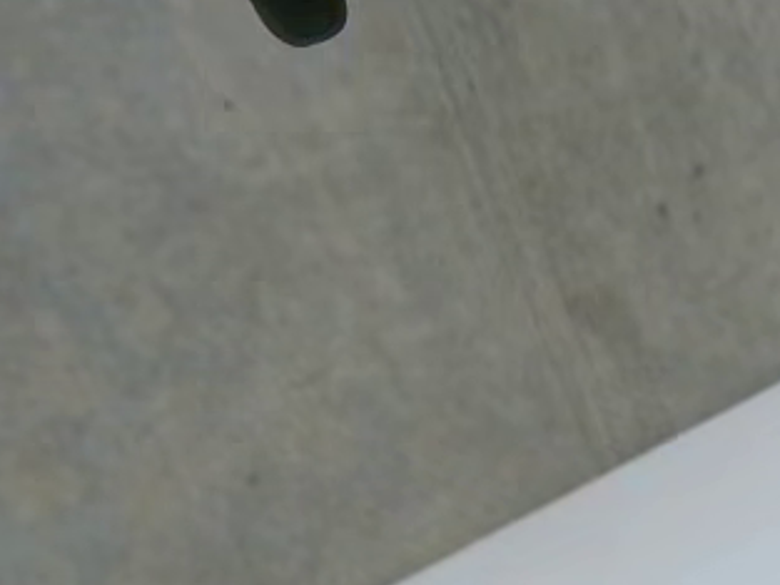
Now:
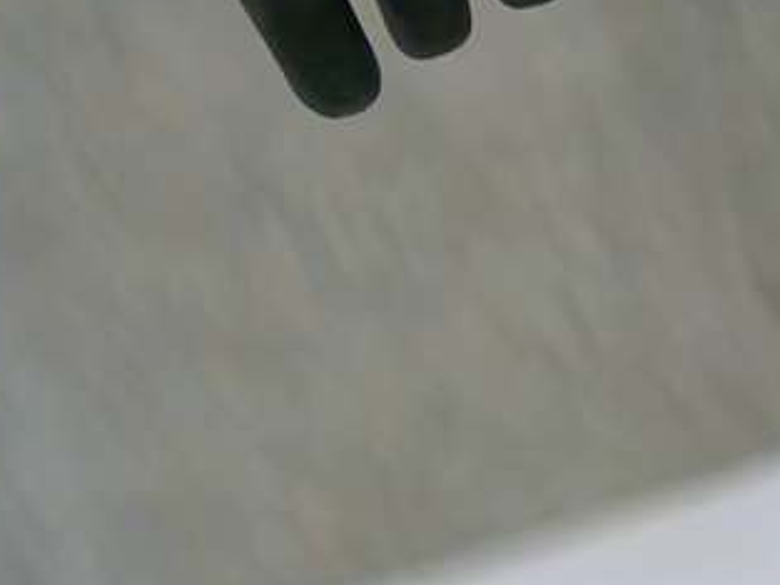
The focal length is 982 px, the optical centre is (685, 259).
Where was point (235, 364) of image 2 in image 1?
[26, 471]
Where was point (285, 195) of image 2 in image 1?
[56, 285]
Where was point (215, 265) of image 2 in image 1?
out of view
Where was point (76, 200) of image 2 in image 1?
out of view
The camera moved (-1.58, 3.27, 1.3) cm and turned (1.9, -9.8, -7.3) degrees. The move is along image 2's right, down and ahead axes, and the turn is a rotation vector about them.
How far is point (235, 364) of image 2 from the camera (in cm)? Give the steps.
Match in image 1: (26, 471)
Lens distortion: too large to triangulate
Estimated depth ≈ 57.9 cm
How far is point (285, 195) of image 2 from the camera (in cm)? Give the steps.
Match in image 1: (56, 285)
Lens distortion: small
Without the rotation = (56, 285) rotated by (-1.9, 9.8, 7.3) degrees = (271, 251)
Parallax in y = 251 - 195 = 56 px
Pixels from centre = 251 - 259 = -8 px
Depth = (focal length * move down - pixels from centre * move ahead) / parallax = (982 * 3.27 - (-8) * 1.3) / 56 = (3211.14 - (-10.4)) / 56 = 3221.54 / 56 = 57.5 cm
